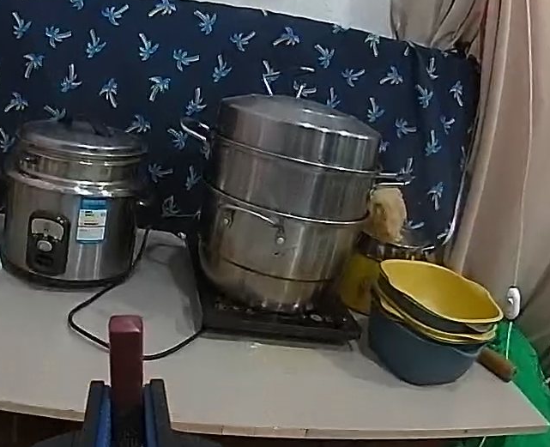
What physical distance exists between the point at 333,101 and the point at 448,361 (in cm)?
60.9

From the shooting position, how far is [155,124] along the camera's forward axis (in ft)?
3.53

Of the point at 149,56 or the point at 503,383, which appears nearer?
the point at 503,383

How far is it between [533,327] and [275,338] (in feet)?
2.91

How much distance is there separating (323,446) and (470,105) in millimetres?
848

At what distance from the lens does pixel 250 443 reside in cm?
68.1

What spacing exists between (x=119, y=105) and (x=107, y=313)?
0.46m

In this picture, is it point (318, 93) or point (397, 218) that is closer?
point (397, 218)

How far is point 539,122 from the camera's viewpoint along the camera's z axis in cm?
109.8

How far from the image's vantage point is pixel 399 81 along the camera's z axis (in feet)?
3.82

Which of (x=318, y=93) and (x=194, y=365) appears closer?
(x=194, y=365)

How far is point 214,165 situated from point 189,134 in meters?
0.28

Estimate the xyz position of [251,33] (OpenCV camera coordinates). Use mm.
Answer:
(-33, -393, 1055)

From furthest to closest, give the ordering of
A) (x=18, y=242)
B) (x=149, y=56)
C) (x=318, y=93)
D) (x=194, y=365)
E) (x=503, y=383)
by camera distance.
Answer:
(x=318, y=93) > (x=149, y=56) > (x=503, y=383) > (x=18, y=242) > (x=194, y=365)

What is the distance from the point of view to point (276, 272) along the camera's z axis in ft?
2.71

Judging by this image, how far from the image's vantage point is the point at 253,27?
105.2 centimetres

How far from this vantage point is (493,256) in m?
1.17

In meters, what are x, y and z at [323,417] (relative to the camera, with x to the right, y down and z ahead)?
(0.078, 0.263, 0.699)

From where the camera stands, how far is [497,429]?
2.537 feet

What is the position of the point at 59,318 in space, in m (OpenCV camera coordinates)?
(-0.329, 0.147, 0.755)

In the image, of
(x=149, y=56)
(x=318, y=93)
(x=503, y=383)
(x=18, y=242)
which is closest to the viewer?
(x=18, y=242)

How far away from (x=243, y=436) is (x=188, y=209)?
0.63m

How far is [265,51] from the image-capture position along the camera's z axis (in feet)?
3.53
